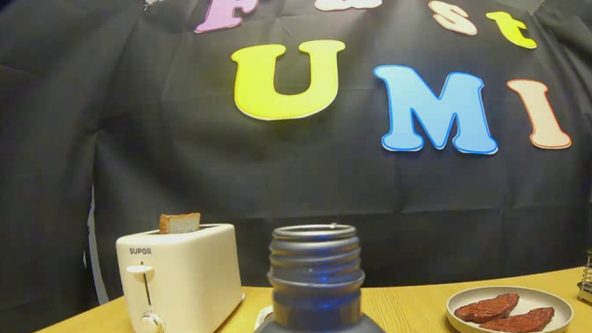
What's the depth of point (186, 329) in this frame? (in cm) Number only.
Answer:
26.6
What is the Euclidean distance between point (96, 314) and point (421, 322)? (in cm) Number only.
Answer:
55.6
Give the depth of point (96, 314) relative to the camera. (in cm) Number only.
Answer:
36.0
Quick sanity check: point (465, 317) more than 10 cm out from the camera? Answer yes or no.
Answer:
yes
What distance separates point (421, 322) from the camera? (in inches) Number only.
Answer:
12.3
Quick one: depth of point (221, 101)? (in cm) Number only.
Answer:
71.1
